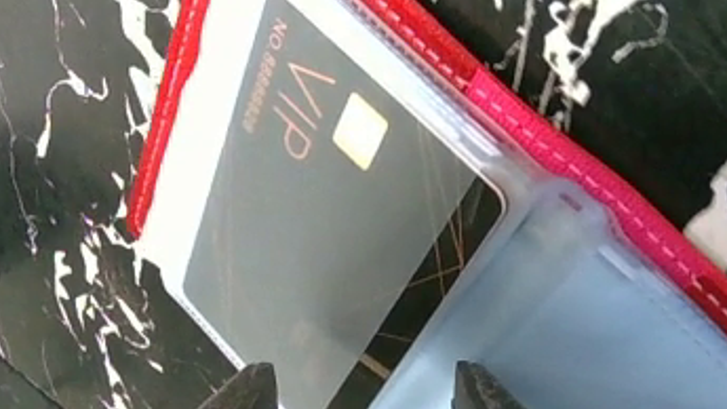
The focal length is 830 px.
**If every pixel's x were replaced by width minus x, which side would the card holder located at x=635, y=348 land on, right or left?**
left

**To slide the card holder located at x=635, y=348 away from the centre of the photo, which side of it should you push on, right or left?**
left

